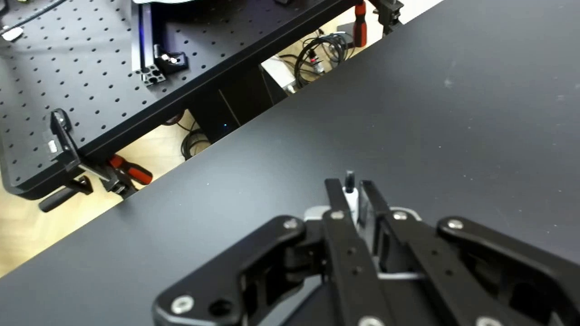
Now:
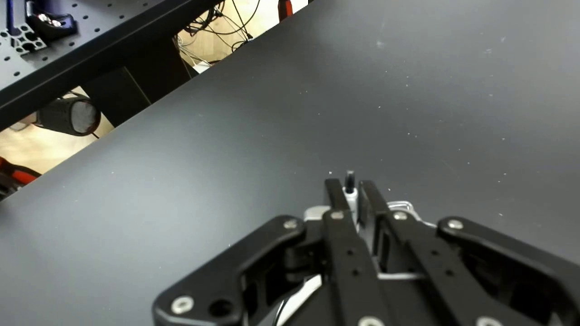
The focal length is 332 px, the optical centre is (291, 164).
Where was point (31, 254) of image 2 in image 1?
[147, 242]
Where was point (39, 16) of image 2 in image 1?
[162, 56]
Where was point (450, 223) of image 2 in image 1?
on the gripper
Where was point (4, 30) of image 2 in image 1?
[138, 69]
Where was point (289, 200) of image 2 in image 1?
hidden
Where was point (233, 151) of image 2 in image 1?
[304, 176]
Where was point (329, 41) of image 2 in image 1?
[398, 77]
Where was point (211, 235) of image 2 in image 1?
hidden
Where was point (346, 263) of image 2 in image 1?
on the gripper
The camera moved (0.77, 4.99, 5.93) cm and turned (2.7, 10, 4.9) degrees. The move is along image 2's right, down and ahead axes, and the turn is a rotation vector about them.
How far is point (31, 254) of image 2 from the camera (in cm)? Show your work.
Match in image 1: (147, 242)
Lens distortion: small
With the camera's turn undone = (147, 242) rotated by (-2.7, -10, -4.9) degrees = (78, 283)
Shift in x = 78 - 31 = 47 px
Pixels from centre = 78 - 291 = -213 px
Depth = (focal length * move right - pixels from centre * move ahead) / shift = (332 * 0.77 - (-213) * 5.93) / 47 = (255.64 - (-1263.09)) / 47 = 1518.73 / 47 = 32.3 cm
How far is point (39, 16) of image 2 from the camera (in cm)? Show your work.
Match in image 1: (162, 56)
Lens distortion: small
With the camera's turn undone = (162, 56) rotated by (-2.7, -10, -4.9) degrees = (83, 79)
Shift in y = 79 - 16 = 63 px
Pixels from centre = 79 - 164 = -85 px
Depth = (focal length * move down - pixels from centre * move ahead) / shift = (332 * 4.99 - (-85) * 5.93) / 63 = (1656.68 - (-504.05)) / 63 = 2160.73 / 63 = 34.3 cm
